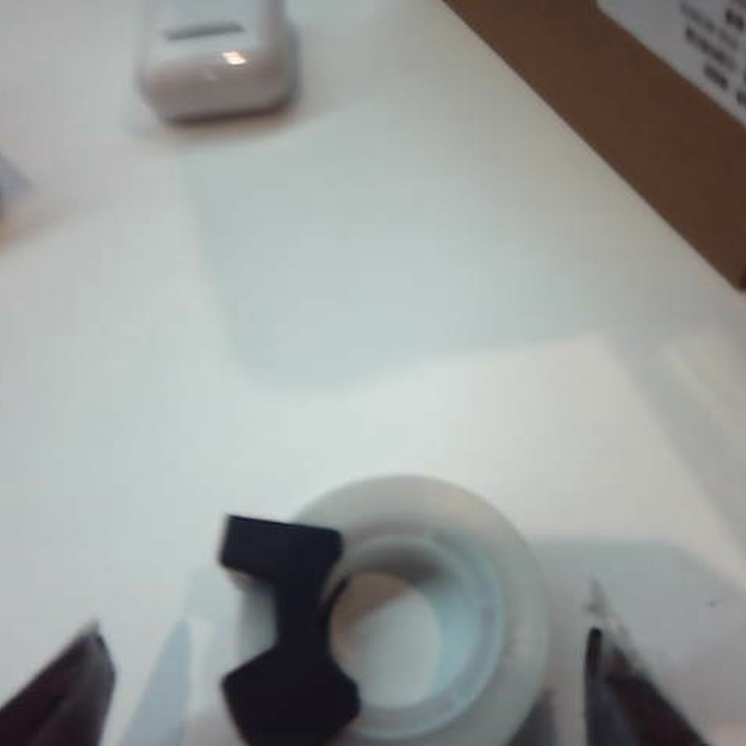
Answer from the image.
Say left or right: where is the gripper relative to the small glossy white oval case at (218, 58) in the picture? Right
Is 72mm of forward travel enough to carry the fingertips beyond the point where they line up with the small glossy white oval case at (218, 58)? No
